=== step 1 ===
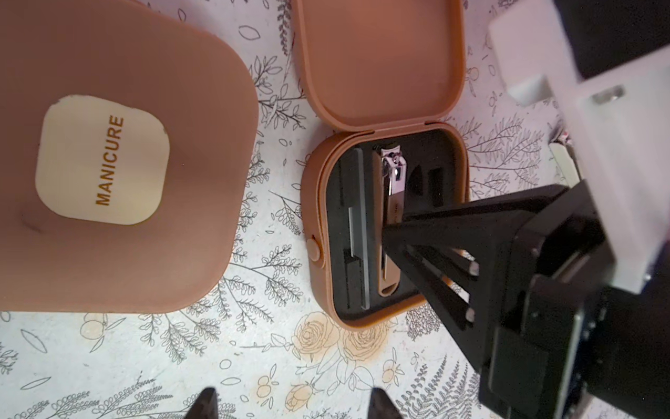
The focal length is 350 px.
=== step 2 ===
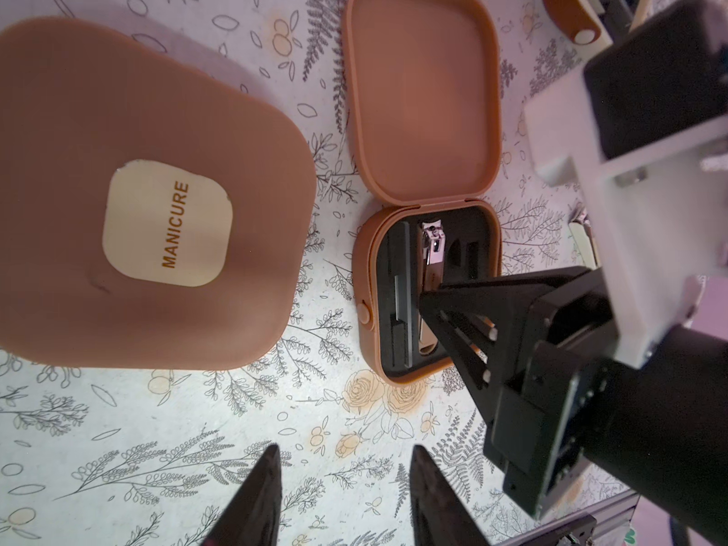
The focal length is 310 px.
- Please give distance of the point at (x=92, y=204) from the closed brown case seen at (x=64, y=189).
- 0.3 inches
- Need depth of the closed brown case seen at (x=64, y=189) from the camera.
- Approximately 3.6 inches.
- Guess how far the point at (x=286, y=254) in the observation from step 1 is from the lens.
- It's about 7.5 inches away.
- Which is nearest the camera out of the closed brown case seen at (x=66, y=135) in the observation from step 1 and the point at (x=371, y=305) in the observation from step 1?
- Closer: the closed brown case seen at (x=66, y=135) in the observation from step 1
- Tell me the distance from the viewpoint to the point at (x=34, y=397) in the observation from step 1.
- The camera is 5.4 inches from the point at (x=34, y=397) in the observation from step 1.
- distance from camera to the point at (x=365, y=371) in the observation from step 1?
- Close to 9.5 inches.
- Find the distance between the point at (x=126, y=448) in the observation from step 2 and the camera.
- Looks like 5.4 inches.
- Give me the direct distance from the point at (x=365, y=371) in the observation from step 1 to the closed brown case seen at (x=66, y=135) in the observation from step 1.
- I get 8.3 inches.
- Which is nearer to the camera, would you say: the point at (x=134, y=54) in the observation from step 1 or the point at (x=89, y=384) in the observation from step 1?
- The closer one is the point at (x=134, y=54) in the observation from step 1.
